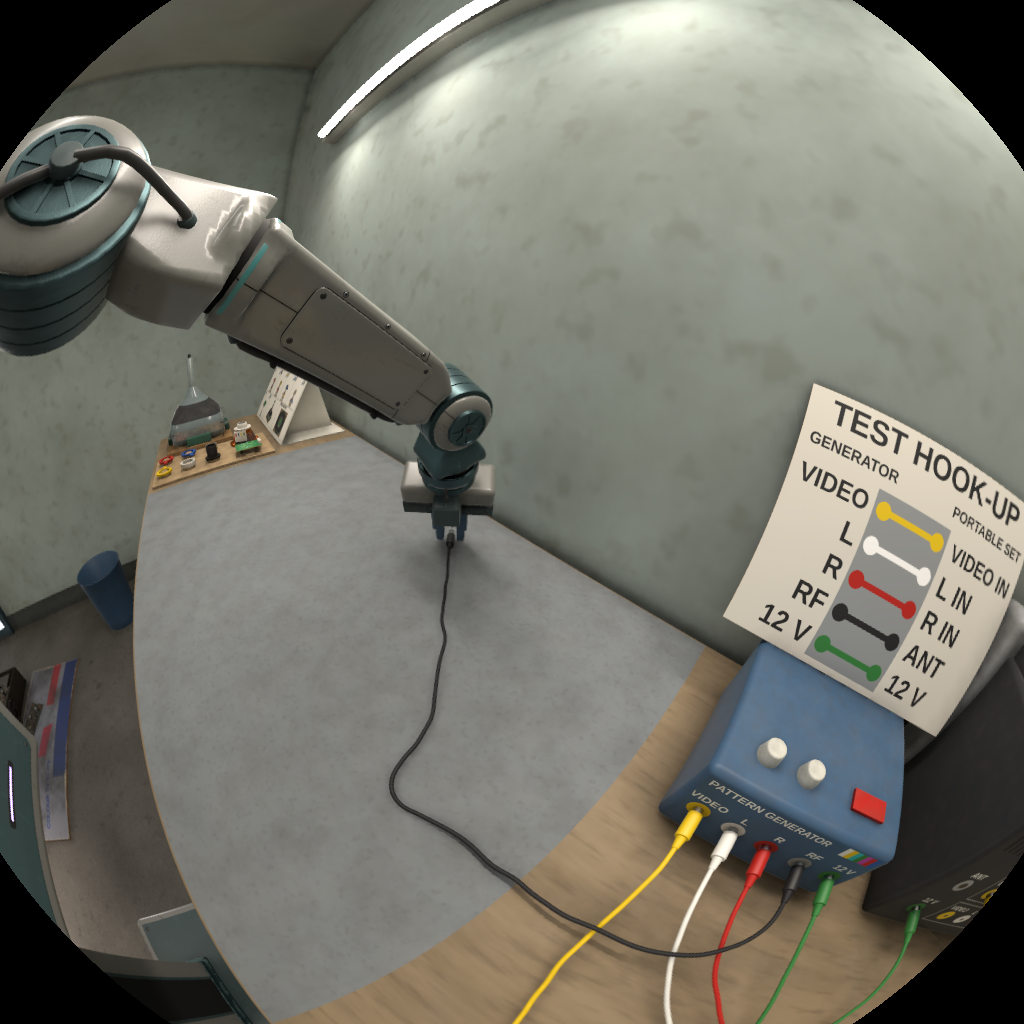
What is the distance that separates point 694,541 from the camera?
399mm

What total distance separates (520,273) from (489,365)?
0.15 meters

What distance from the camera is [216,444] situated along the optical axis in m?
0.77

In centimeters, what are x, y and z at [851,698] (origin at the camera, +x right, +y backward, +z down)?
(30.9, -20.5, 17.0)

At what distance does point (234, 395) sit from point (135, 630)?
1.58 m

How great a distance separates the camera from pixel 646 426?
40.2 centimetres

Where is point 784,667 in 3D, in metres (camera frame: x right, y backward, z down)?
(0.243, -0.247, 0.138)

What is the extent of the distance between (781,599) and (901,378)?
243mm

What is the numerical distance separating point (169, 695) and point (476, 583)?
0.41 m

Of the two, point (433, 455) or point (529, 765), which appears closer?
point (529, 765)

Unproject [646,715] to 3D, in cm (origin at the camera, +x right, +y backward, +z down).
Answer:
(13.4, -31.5, 20.3)

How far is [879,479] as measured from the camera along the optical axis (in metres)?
0.21

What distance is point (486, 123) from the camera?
369 mm

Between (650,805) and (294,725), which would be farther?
(294,725)

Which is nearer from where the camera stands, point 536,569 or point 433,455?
point 433,455

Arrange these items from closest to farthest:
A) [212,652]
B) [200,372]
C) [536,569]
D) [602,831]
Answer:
[602,831]
[212,652]
[536,569]
[200,372]

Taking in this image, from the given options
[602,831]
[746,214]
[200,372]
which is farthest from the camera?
[200,372]

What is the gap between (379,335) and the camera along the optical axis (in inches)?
8.66

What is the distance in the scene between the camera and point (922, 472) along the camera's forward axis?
181 mm

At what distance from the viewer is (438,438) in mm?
325

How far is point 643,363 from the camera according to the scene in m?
0.38

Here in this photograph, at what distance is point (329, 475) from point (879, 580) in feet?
2.87

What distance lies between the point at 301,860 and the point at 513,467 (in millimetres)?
556
